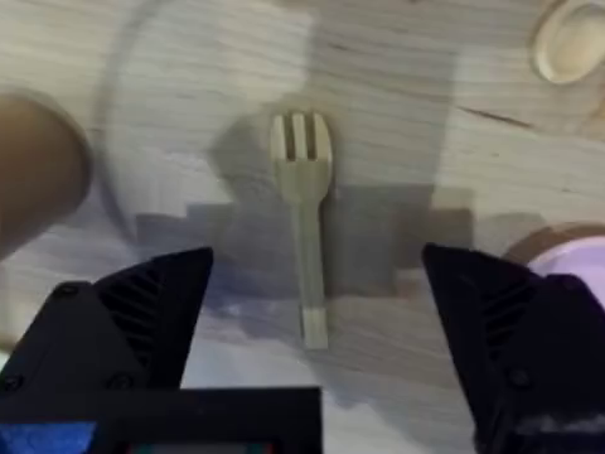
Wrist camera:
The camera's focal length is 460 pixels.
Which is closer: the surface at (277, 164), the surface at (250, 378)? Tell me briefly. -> The surface at (277, 164), I think.
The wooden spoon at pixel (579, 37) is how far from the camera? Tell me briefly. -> 6.6 in.
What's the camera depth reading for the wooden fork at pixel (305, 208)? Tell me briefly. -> About 7.7 in from the camera.
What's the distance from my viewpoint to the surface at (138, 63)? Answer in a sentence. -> It's roughly 7.3 in from the lens.
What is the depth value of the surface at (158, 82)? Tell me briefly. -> Depth: 7.4 in.
